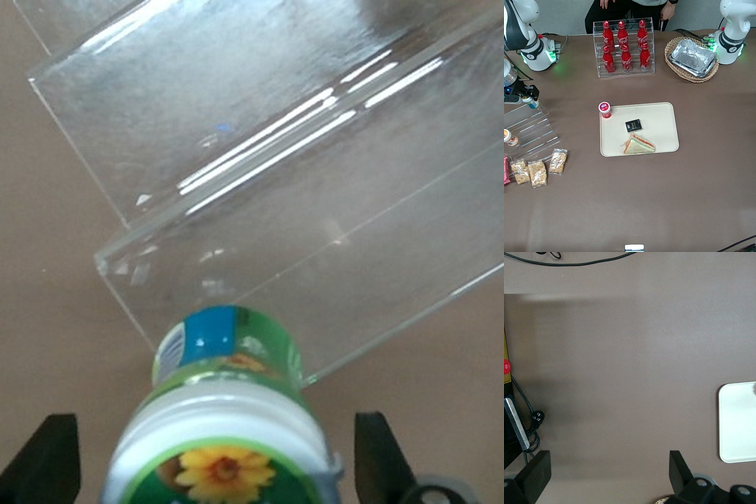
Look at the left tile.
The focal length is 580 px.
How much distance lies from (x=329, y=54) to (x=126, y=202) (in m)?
0.146

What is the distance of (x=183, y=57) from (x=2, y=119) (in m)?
0.111

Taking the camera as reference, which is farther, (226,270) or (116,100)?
(116,100)

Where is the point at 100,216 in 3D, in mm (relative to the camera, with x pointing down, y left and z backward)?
(-21, 90, -346)

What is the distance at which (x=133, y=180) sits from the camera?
342 mm

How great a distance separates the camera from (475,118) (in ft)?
0.631

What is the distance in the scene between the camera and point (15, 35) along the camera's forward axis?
12.73 inches

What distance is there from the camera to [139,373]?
368 millimetres

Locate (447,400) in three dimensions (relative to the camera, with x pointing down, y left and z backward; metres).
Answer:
(0.095, -0.125, -0.374)

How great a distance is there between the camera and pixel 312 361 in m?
0.211

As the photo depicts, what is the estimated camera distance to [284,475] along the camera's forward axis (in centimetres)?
12.3

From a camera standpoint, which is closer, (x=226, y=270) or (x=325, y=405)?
(x=226, y=270)

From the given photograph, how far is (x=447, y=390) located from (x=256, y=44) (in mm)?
244

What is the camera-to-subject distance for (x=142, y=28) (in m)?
0.323

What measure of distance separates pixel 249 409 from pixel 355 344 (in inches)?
3.64

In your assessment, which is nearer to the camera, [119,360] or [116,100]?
[116,100]

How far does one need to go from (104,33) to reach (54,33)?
0.028 meters

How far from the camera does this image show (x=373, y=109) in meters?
0.193

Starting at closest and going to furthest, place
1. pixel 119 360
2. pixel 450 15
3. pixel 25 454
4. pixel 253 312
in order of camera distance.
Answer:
pixel 25 454
pixel 253 312
pixel 450 15
pixel 119 360

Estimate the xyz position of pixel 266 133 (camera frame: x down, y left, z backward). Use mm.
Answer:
(-69, -8, -336)

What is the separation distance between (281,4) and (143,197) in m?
0.136

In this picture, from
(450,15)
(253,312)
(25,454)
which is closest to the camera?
(25,454)

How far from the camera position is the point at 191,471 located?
0.122 meters
